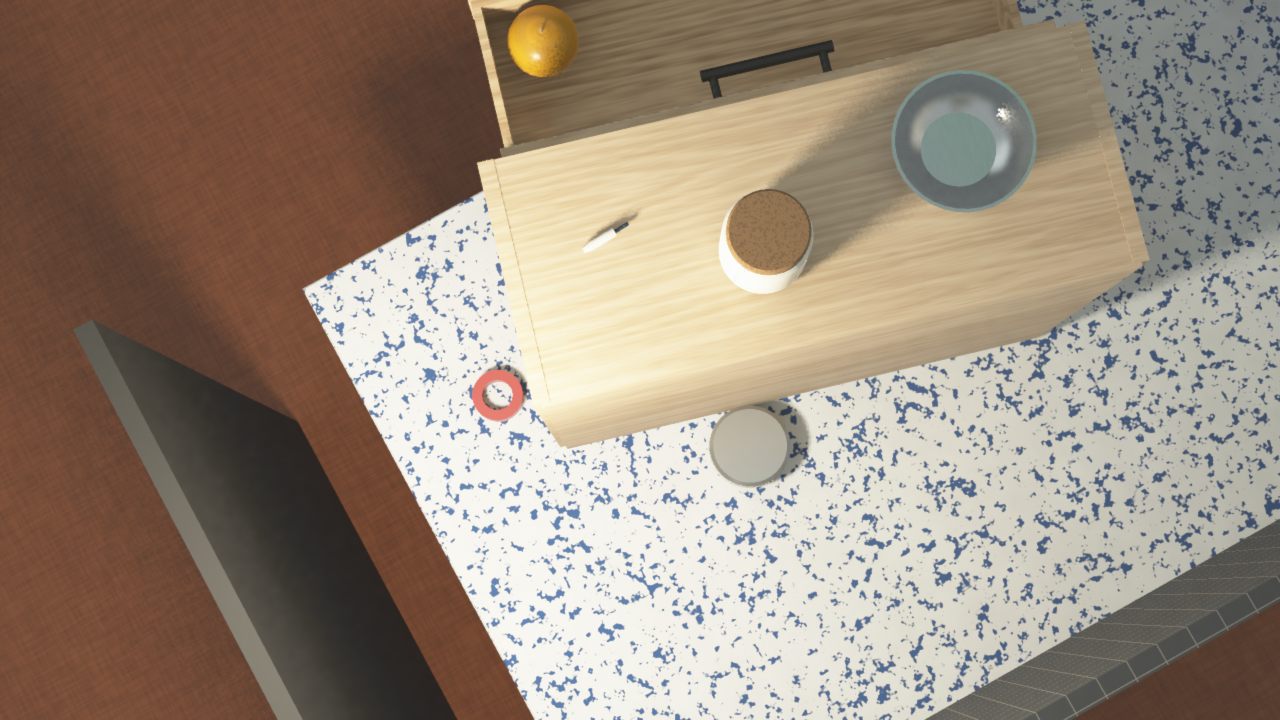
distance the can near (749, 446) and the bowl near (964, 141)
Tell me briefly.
Close to 1.7 feet.
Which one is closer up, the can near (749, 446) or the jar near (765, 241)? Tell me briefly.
The closer one is the jar.
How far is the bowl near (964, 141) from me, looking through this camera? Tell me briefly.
Approximately 5.6 feet.
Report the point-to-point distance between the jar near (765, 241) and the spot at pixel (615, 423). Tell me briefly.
That's roughly 1.4 feet.
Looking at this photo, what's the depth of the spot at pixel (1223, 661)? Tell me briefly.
That's 9.6 feet.
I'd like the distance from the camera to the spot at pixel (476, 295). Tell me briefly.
7.1 feet.
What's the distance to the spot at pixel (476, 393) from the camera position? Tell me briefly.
It's roughly 7.0 feet from the lens.
